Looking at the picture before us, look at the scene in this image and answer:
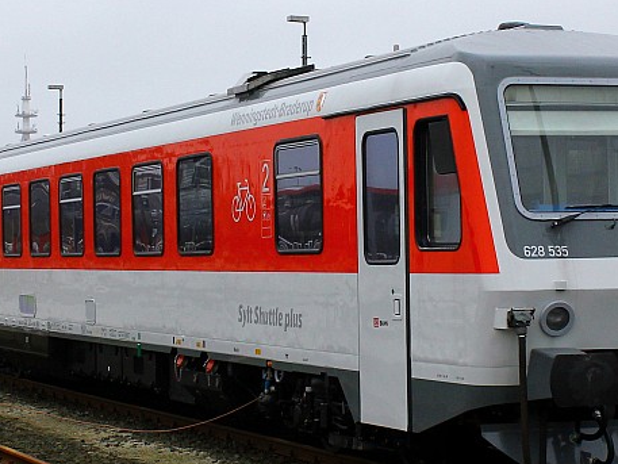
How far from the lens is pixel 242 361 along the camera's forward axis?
1283cm

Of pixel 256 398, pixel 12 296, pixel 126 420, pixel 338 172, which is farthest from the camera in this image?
pixel 12 296

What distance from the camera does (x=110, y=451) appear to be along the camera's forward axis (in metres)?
13.8

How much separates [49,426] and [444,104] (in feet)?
24.4

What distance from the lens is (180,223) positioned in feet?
45.6

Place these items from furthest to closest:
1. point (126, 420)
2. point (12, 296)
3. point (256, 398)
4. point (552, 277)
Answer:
1. point (12, 296)
2. point (126, 420)
3. point (256, 398)
4. point (552, 277)

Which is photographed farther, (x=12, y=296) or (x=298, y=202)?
(x=12, y=296)

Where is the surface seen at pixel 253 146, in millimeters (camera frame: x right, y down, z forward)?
(-452, -695, 12455)

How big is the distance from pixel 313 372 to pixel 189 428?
348 cm

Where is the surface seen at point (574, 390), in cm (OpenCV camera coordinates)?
(157, 94, 915)

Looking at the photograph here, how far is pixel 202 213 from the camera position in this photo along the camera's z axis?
530 inches

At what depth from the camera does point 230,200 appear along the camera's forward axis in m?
12.9

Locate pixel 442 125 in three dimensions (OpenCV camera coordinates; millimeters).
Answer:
(869, -694, 9922)

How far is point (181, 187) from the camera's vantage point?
45.5ft

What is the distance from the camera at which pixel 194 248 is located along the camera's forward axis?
13606mm

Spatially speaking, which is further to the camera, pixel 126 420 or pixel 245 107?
pixel 126 420

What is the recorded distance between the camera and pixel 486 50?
9.77 m

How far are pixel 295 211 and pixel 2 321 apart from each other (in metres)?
8.62

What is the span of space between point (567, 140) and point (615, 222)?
0.61 meters

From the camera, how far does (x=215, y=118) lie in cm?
1328

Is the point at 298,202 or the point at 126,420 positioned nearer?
the point at 298,202

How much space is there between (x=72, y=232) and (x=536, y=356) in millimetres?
8430

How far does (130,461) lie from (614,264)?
5191 millimetres
